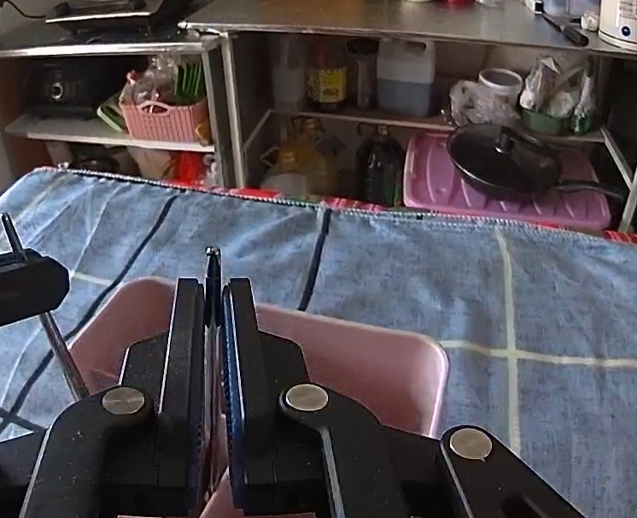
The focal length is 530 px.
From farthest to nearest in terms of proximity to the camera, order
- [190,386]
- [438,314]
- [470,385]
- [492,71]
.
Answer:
[492,71]
[438,314]
[470,385]
[190,386]

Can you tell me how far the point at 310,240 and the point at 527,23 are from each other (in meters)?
0.90

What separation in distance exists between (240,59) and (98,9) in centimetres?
37.0

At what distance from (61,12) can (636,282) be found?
1.30m

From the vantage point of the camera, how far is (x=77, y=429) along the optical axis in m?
0.07

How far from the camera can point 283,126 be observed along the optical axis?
150.5 centimetres

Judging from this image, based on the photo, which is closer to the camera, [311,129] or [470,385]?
[470,385]

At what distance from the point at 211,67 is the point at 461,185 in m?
0.66

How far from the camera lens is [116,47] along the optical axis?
41.16 inches

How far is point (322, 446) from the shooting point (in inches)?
3.06

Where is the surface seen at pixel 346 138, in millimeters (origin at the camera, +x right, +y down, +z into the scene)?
(87, -353, 1543)

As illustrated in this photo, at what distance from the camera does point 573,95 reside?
1262 millimetres

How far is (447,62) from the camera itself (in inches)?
54.39

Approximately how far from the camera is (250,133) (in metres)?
1.30

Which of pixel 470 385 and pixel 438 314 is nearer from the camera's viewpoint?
pixel 470 385

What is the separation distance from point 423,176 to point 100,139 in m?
0.84

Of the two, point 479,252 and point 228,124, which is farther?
point 228,124

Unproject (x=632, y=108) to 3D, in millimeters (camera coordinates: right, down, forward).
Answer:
(841, -334, 1159)

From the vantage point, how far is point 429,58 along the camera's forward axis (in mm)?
1295

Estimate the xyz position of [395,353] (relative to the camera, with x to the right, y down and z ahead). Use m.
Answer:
(0.033, 0.039, 0.214)

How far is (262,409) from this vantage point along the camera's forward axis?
83 millimetres

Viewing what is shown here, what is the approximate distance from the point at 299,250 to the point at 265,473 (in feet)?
1.26

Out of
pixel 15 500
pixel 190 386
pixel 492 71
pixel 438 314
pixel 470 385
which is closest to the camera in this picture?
pixel 15 500
